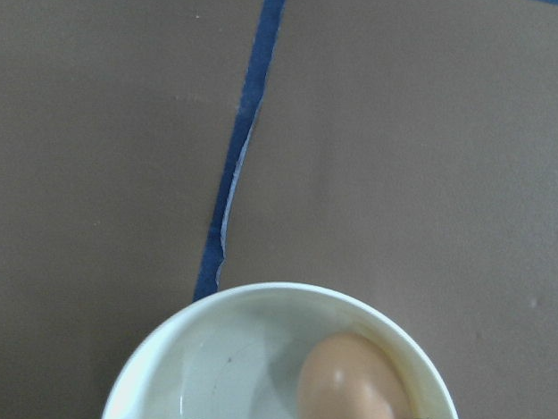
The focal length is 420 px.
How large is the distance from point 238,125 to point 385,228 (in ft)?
0.26

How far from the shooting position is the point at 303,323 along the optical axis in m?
0.17

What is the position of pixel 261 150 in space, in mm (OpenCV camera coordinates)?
(-8, -27, 188)

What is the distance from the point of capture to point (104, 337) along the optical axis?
18.7 centimetres

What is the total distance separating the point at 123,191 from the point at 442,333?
6.15 inches

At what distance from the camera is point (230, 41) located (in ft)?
0.62

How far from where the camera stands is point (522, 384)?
182 millimetres

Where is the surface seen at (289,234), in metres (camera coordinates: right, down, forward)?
(0.005, 0.011, 0.186)

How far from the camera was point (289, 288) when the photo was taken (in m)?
0.14

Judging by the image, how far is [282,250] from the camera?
0.611ft

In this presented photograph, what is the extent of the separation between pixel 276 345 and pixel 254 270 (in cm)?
3.4

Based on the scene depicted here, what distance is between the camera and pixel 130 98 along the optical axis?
0.19 m

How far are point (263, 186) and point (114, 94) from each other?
81 mm

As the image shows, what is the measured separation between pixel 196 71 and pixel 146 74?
0.02m

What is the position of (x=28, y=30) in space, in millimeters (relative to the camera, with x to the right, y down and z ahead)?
(-117, -83, 193)

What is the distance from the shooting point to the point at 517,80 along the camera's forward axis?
18.6 cm

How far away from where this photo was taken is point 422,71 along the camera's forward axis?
0.613 feet

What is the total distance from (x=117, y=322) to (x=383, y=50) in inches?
6.75
